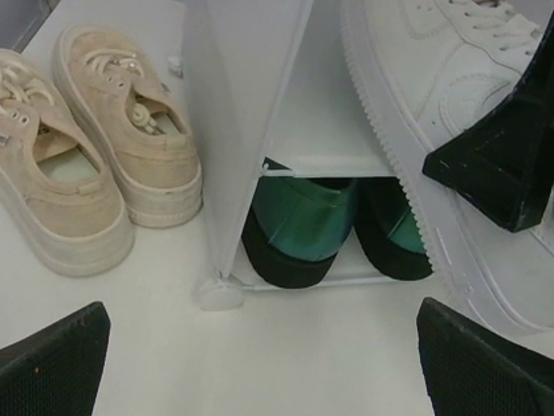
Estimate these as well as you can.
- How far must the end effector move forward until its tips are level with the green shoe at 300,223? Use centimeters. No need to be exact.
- 19 cm along the approach axis.
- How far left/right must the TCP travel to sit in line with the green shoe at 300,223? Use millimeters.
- Should be 29 mm right.
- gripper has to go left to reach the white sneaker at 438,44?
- no
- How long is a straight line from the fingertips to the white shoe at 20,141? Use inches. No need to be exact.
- That's about 13 in.
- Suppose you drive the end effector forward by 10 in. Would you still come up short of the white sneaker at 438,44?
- no
